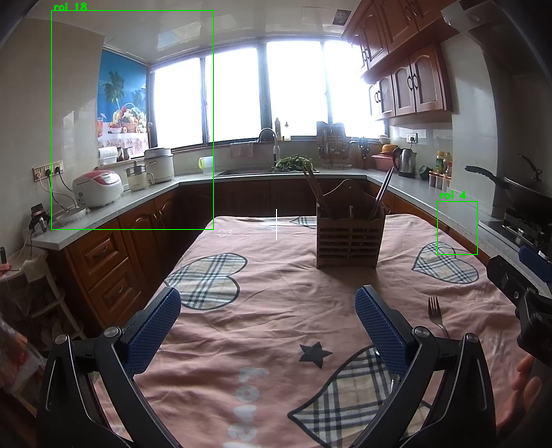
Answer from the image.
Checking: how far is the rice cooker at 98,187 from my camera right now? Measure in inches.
36.0 in.
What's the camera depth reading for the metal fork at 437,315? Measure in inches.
10.0 in.
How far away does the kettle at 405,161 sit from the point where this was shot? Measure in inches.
51.9 in.
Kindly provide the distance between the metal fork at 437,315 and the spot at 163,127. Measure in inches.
107.3 in.
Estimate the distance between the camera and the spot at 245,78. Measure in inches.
73.3 in.
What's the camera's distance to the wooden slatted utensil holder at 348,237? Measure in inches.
16.4 in.
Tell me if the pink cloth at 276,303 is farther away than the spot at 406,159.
No.
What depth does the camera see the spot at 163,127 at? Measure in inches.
82.9 in.
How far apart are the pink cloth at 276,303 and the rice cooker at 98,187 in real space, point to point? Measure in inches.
45.9 in.
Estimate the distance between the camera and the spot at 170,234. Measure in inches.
56.9 in.
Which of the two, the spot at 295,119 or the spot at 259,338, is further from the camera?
The spot at 295,119.
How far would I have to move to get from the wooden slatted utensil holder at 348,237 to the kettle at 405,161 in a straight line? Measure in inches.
54.0 in.
